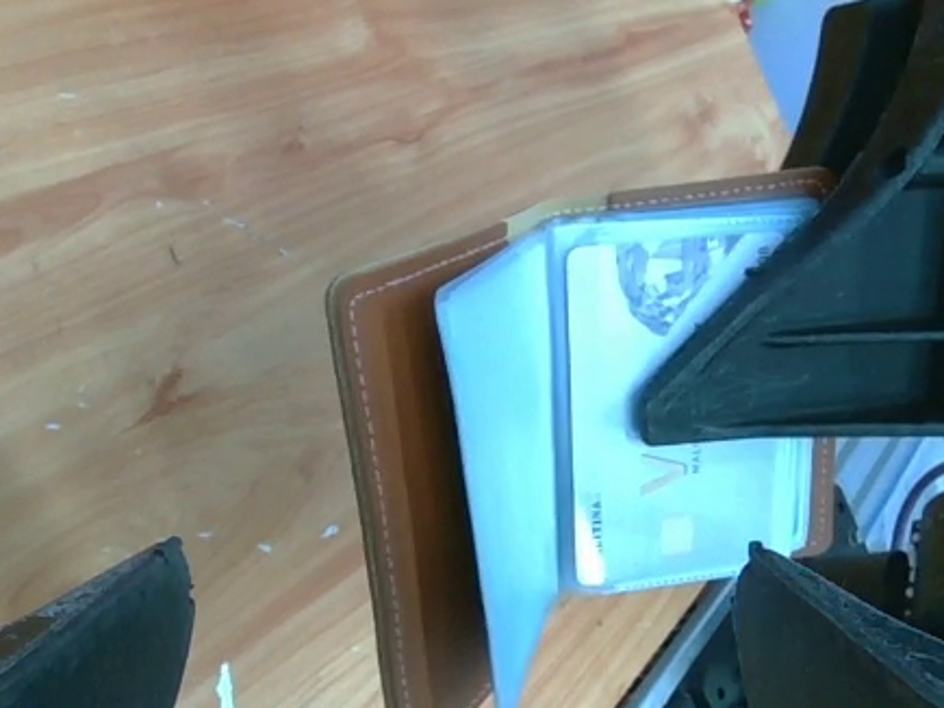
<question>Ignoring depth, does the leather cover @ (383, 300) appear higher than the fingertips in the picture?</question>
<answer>Yes.</answer>
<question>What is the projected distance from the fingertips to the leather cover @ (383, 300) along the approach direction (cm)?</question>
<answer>3.8 cm.</answer>
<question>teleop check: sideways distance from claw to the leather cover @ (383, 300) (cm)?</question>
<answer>Left by 1.4 cm.</answer>
